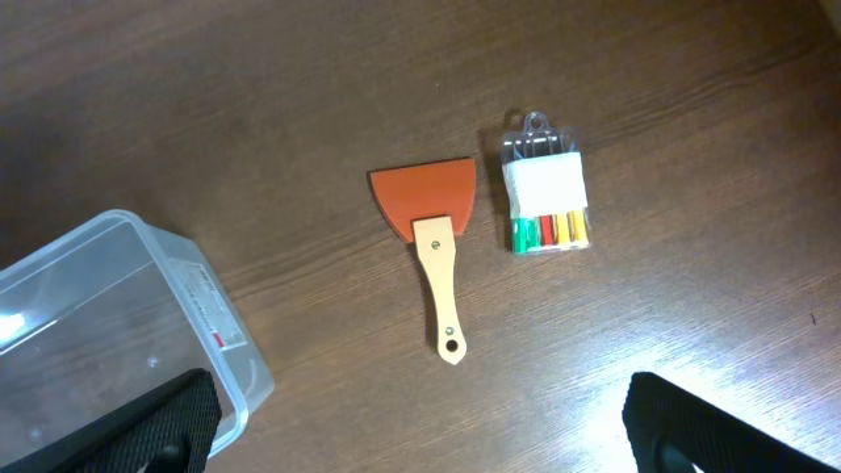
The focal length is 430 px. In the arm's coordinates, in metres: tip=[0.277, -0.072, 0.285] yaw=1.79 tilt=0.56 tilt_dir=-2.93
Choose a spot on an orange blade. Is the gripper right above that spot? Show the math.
Orange blade: pixel (425, 191)
Going straight down, the gripper lands at: (416, 317)
Gap right in the picture ≈ 0.007 m
Gap up in the picture ≈ 0.114 m
Picture right, in the arm's axes = (cos(yaw), sin(yaw)) = (cos(1.79), sin(1.79)) = (-0.217, 0.976)
Picture up, in the arm's axes = (-sin(yaw), cos(yaw)) = (-0.976, -0.217)
Move = gap right × picture right + gap up × picture up = 0.007 × (-0.217, 0.976) + 0.114 × (-0.976, -0.217) = (-0.113, -0.018) m
Goal = tip + move = (0.277, -0.072) + (-0.113, -0.018) = (0.164, -0.090) m
Distance to move = √((-0.113)² + (-0.018)²) = 0.114 m
Lined up (within 0.02 m)? 0.114 ≥ 0.02, so no
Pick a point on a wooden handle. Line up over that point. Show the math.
Wooden handle: pixel (434, 229)
Going straight down, the gripper lands at: (416, 317)
Gap right in the picture ≈ 0.015 m
Gap up in the picture ≈ 0.079 m
Picture right, in the arm's axes = (cos(yaw), sin(yaw)) = (cos(1.79), sin(1.79)) = (-0.217, 0.976)
Picture up, in the arm's axes = (-sin(yaw), cos(yaw)) = (-0.976, -0.217)
Move = gap right × picture right + gap up × picture up = 0.015 × (-0.217, 0.976) + 0.079 × (-0.976, -0.217) = (-0.080, -0.003) m
Goal = tip + move = (0.277, -0.072) + (-0.080, -0.003) = (0.197, -0.075) m
Distance to move = √((-0.080)² + (-0.003)²) = 0.080 m
Lined up before the move (within 0.02 m)? 0.080 ≥ 0.02, so no
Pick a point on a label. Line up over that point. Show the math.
Label: pixel (544, 179)
Going straight down, the gripper lands at: (416, 317)
Gap right in the picture ≈ 0.110 m
Gap up in the picture ≈ 0.119 m
Picture right, in the arm's axes = (cos(yaw), sin(yaw)) = (cos(1.79), sin(1.79)) = (-0.217, 0.976)
Picture up, in the arm's axes = (-sin(yaw), cos(yaw)) = (-0.976, -0.217)
Move = gap right × picture right + gap up × picture up = 0.110 × (-0.217, 0.976) + 0.119 × (-0.976, -0.217) = (-0.140, 0.082) m
Goal = tip + move = (0.277, -0.072) + (-0.140, 0.082) = (0.137, 0.010) m
Distance to move = √((-0.140)² + 0.082²) = 0.162 m
Lined up before the move (within 0.02 m)? 0.162 ≥ 0.02, so no
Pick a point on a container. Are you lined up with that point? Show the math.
Container: pixel (121, 317)
Going straight down, the gripper lands at: (416, 317)
Gap right in the picture ≈ -0.272 m
Gap up in the picture ≈ -0.003 m
Picture right, in the arm's axes = (cos(yaw), sin(yaw)) = (cos(1.79), sin(1.79)) = (-0.217, 0.976)
Picture up, in the arm's axes = (-sin(yaw), cos(yaw)) = (-0.976, -0.217)
Move = gap right × picture right + gap up × picture up = -0.272 × (-0.217, 0.976) + (-0.003) × (-0.976, -0.217) = (0.062, -0.265) m
Goal = tip + move = (0.277, -0.072) + (0.062, -0.265) = (0.339, -0.337) m
Distance to move = √(0.062² + (-0.265)²) = 0.272 m
Lined up (within 0.02 m)? 0.272 ≥ 0.02, so no
